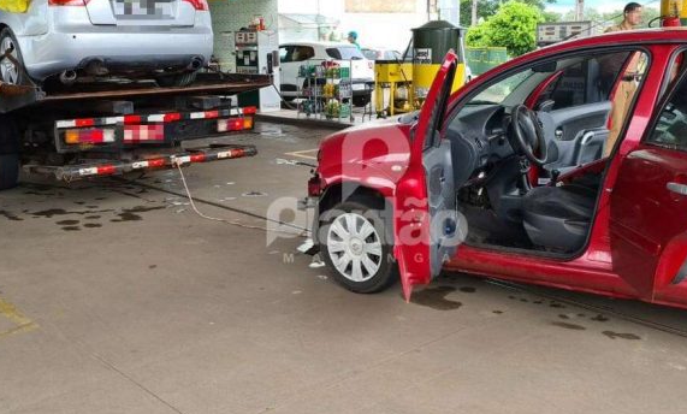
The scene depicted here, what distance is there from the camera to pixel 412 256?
13.2 feet

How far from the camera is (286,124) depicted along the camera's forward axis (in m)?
14.1

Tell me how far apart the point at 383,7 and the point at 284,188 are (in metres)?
35.4

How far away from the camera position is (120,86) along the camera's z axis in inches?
266

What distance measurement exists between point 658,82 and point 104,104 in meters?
4.81

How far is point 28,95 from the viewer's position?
5.94 m

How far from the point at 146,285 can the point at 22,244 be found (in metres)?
1.62

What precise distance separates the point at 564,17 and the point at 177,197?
41.6 meters

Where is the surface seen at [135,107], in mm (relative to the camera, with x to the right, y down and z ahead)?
(-2071, -988, 7039)

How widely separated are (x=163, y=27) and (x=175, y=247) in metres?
2.10

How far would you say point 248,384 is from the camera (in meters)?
3.38

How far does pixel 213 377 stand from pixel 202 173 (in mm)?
5549

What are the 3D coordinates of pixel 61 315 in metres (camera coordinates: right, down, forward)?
(-1.67, 0.64, 4.23)

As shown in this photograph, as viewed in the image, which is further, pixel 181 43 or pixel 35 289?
pixel 181 43

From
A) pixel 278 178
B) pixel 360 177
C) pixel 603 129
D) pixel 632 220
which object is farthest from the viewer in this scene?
pixel 278 178

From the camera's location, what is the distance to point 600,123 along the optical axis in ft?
16.8

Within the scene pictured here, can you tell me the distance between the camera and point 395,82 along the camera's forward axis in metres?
12.4

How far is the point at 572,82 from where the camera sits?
5.13 meters

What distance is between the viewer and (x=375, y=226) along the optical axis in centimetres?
425

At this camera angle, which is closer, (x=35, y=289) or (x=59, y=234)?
(x=35, y=289)

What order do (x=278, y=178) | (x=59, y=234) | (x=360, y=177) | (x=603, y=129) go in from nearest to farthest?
(x=360, y=177)
(x=603, y=129)
(x=59, y=234)
(x=278, y=178)

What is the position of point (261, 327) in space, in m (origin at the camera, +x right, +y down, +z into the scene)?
(-0.46, 0.68, 4.04)

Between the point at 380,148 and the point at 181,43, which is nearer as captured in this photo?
the point at 380,148
